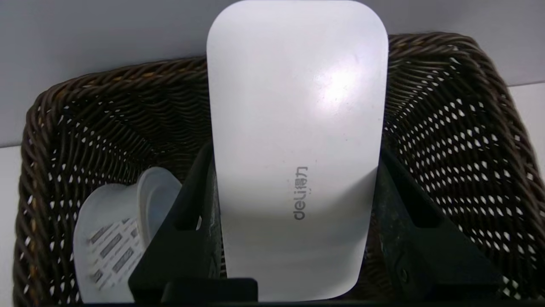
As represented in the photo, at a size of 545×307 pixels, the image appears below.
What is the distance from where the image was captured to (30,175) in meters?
0.165

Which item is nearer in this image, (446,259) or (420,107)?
(446,259)

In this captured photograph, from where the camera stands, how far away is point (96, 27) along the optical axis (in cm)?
14.4

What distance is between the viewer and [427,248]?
0.259ft

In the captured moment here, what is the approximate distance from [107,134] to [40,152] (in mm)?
47

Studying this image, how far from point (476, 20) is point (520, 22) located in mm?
39

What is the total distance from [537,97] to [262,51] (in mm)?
359

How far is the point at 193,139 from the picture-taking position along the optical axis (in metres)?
0.253

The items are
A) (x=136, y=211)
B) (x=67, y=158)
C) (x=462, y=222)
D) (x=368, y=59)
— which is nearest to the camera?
(x=368, y=59)

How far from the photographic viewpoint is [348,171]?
4.26 inches

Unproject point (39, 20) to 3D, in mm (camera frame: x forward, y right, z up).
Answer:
(135, -115, 66)

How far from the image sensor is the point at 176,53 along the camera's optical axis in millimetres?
175

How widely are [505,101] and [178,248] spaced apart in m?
0.212

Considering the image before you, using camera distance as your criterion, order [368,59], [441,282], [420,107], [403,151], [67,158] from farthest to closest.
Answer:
[403,151] → [420,107] → [67,158] → [368,59] → [441,282]

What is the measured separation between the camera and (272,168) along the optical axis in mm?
105

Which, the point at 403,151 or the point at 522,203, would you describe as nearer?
the point at 522,203

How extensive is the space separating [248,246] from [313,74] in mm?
74

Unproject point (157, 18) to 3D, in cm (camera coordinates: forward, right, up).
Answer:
(14.6, -6.1, 7.3)

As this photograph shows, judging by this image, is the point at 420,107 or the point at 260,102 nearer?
the point at 260,102

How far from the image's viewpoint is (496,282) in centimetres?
7.0

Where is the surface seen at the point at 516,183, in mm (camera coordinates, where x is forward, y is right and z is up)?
(168, 151, -17)

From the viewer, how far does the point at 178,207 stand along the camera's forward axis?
90mm

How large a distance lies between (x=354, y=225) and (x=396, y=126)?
0.584 feet
